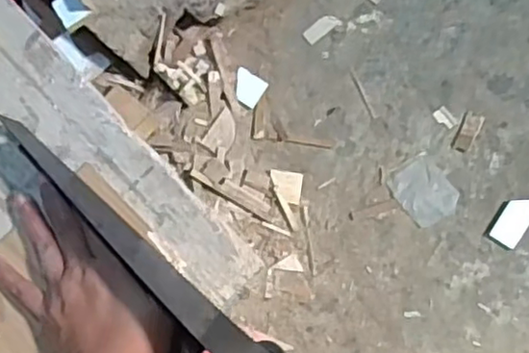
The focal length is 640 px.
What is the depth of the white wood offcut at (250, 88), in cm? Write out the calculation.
Endpoints: (237, 71), (266, 90)
Real size ~ 6.5 cm
Size in pixels = sqrt((266 - 237)**2 + (90 - 71)**2) = 35 px
Distance = focal length * real size / size in pixels = 640 * 6.5 / 35 = 118.9 cm
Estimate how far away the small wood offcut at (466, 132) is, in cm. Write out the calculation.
Endpoints: (476, 113), (458, 151)
Real size ~ 7.8 cm
Size in pixels = sqrt((476 - 458)**2 + (151 - 113)**2) = 42 px
Distance = focal length * real size / size in pixels = 640 * 7.8 / 42 = 118.9 cm
